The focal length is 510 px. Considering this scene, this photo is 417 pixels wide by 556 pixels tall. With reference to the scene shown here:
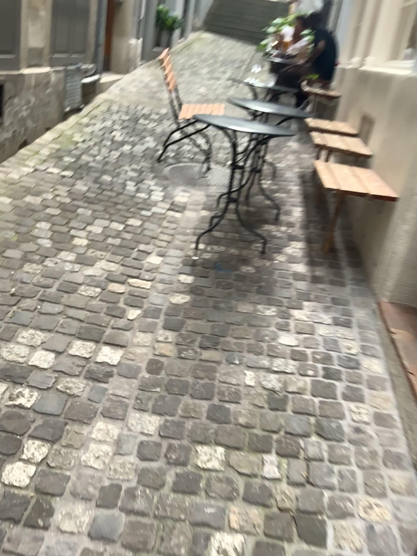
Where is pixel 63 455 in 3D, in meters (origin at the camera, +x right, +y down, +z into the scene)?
(-0.47, 0.58, 1.68)

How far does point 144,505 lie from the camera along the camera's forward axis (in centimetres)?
156

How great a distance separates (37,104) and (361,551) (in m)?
3.77

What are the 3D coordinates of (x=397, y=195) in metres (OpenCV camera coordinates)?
(1.03, -0.45, 2.76)

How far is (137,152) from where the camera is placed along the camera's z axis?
4.42 m

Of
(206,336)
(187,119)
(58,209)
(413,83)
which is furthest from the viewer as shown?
(187,119)

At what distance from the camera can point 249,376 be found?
83.4 inches

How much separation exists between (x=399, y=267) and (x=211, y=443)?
1353 mm

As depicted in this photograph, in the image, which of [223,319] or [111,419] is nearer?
[111,419]

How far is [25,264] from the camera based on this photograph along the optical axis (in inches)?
102

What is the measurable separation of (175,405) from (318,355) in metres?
0.71

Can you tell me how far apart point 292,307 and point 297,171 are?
2303 millimetres

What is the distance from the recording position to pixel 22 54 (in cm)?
365

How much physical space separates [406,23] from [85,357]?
149 inches

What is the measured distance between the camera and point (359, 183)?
2.81m

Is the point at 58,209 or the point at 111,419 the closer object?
the point at 111,419

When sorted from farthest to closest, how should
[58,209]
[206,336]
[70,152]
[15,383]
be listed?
1. [70,152]
2. [58,209]
3. [206,336]
4. [15,383]

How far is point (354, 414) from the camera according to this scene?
196 centimetres

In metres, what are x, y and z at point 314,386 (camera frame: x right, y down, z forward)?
(0.43, 0.44, 2.09)

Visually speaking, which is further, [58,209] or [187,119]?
[187,119]

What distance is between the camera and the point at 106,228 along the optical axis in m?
3.11

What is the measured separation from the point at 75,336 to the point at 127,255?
0.79 meters

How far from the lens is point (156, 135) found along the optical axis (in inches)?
194
